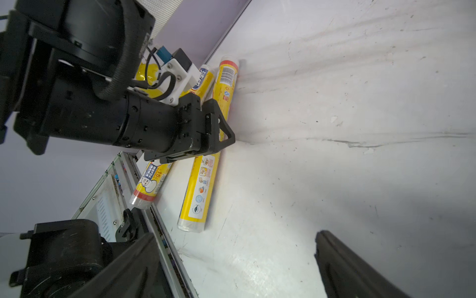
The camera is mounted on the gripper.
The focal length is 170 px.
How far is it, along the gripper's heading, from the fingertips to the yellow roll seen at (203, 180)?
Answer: 14.4 centimetres
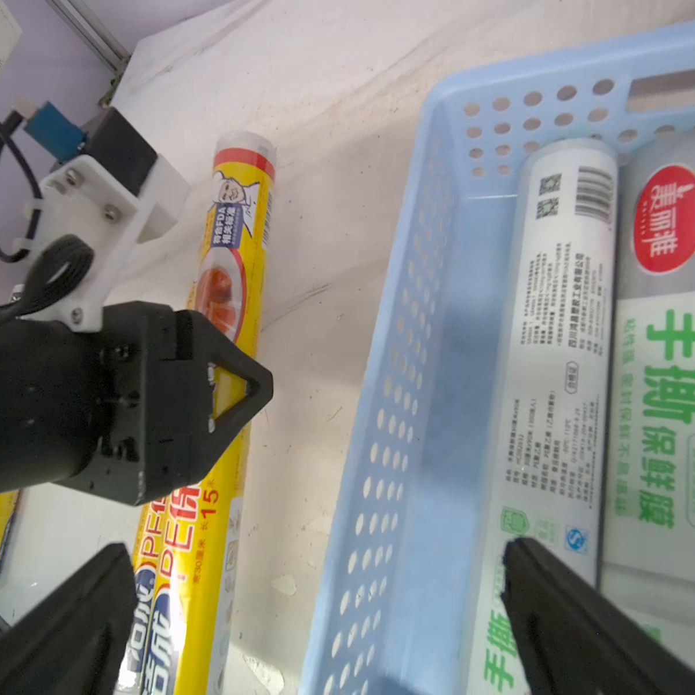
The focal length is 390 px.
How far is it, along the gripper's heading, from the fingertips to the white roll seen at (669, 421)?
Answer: 6.3 centimetres
